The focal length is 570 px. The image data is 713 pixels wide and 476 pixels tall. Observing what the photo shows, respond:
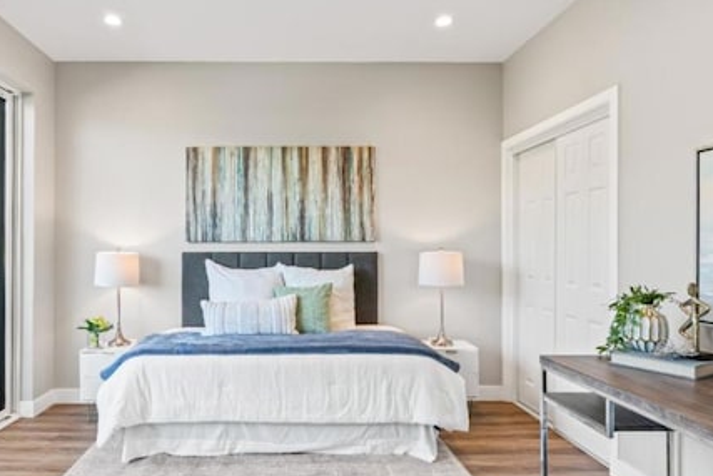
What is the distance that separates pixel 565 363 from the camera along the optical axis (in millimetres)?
2681

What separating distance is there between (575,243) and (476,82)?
1.76 m

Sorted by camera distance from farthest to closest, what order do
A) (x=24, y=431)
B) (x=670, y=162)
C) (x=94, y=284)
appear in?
1. (x=94, y=284)
2. (x=24, y=431)
3. (x=670, y=162)

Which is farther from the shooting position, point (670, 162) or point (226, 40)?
point (226, 40)

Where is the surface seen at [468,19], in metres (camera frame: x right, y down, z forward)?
(0.74, -1.49, 4.08)

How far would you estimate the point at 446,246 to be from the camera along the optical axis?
494 cm

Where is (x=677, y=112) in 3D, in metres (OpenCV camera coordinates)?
(1.49, -0.58, 2.91)

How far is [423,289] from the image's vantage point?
4.90 m

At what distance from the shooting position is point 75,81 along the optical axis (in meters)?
4.56

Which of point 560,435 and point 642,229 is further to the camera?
point 560,435

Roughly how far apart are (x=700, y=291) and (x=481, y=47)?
2.65 meters

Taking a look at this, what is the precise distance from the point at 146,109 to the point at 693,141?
150 inches

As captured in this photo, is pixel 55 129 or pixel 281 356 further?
pixel 55 129

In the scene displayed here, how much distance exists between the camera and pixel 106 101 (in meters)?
4.59

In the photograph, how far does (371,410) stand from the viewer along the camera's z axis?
3310 mm

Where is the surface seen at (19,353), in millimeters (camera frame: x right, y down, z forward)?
(-2573, 878, 4018)

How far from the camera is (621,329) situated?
9.05ft

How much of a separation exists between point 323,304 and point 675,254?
2.19 m

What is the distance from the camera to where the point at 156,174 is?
15.2 feet

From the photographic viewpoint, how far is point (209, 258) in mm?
4620

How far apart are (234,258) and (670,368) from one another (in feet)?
10.4

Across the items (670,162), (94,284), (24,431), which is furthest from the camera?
(94,284)

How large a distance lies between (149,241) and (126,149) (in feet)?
2.61
